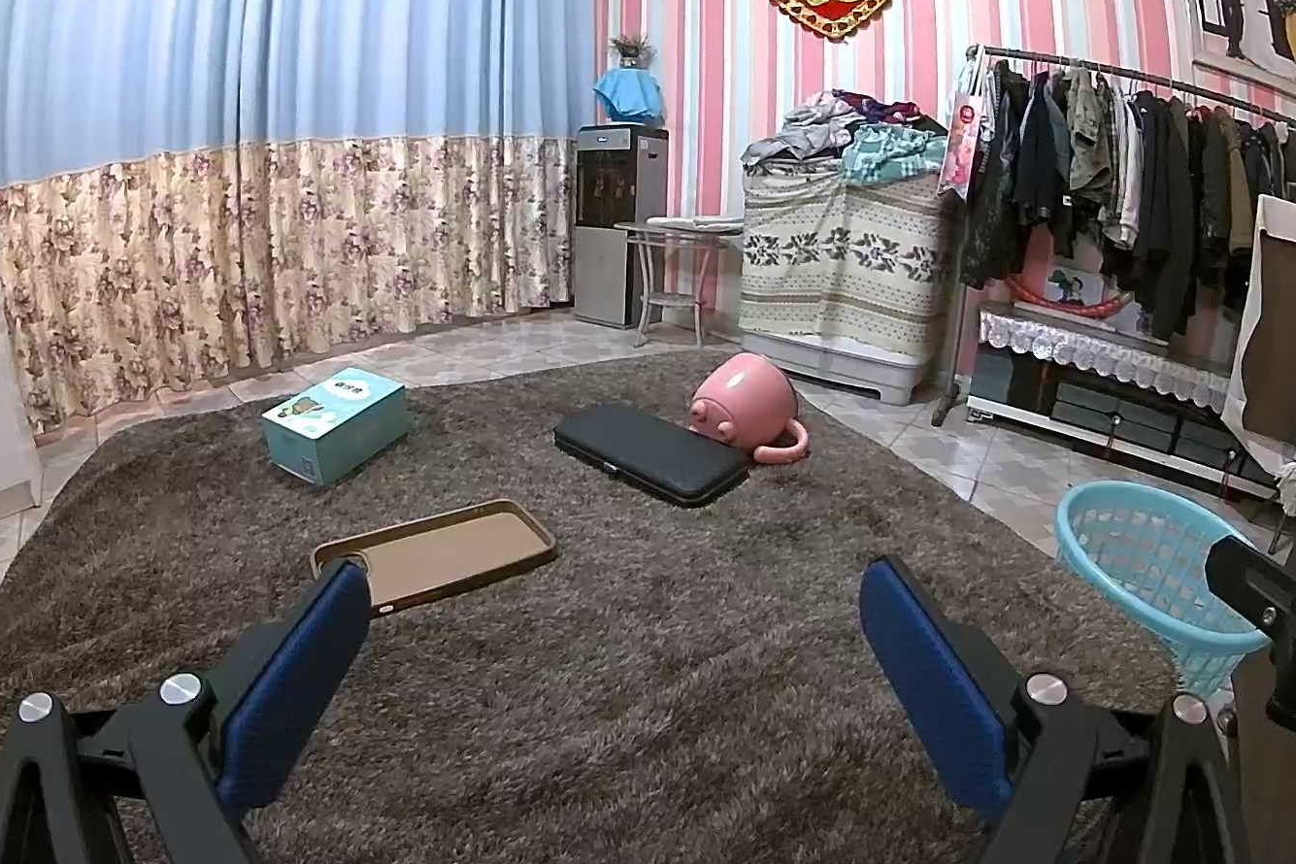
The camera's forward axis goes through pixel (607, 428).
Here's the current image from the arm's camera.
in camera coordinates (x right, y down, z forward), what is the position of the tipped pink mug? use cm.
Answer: [11.0, 0.8, 47.2]
